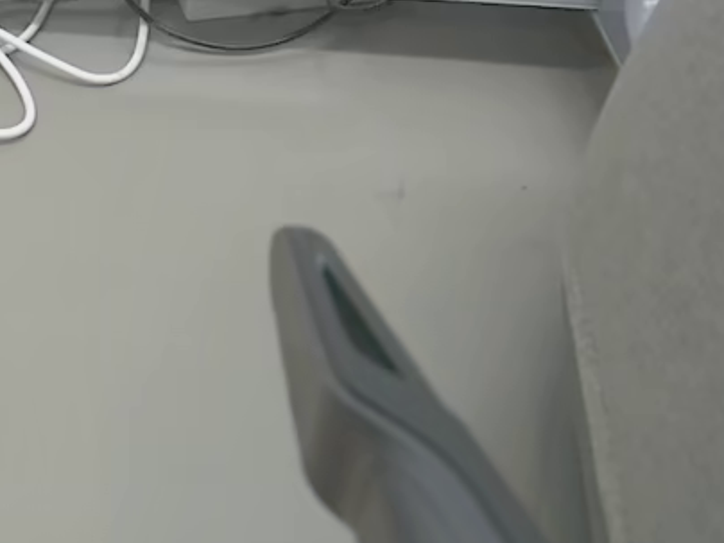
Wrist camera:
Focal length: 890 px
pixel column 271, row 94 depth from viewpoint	25 inches
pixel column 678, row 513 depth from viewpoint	10 inches
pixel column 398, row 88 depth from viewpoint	25 inches
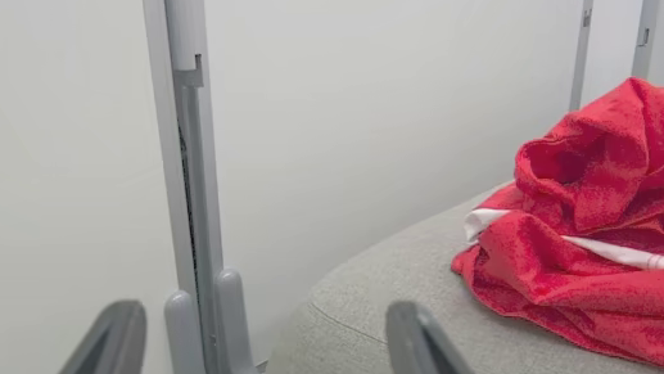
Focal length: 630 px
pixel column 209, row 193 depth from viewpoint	29 inches
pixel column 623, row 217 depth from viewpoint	16 inches
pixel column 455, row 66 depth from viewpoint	44 inches
